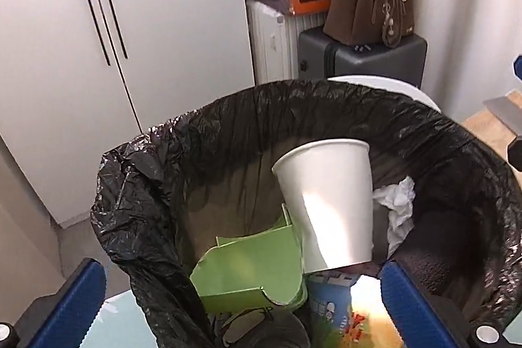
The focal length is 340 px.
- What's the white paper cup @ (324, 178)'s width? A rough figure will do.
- Approximately 6 centimeters.
